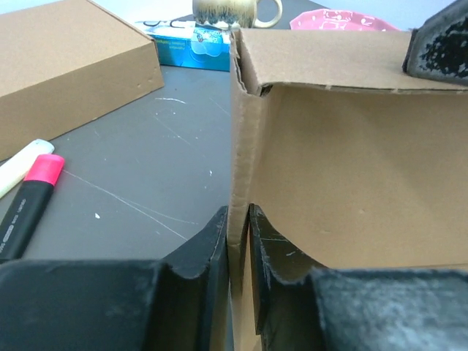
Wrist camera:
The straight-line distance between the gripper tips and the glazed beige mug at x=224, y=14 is 36.3 centimeters.
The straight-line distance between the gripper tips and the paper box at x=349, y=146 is 6.4 centimeters.
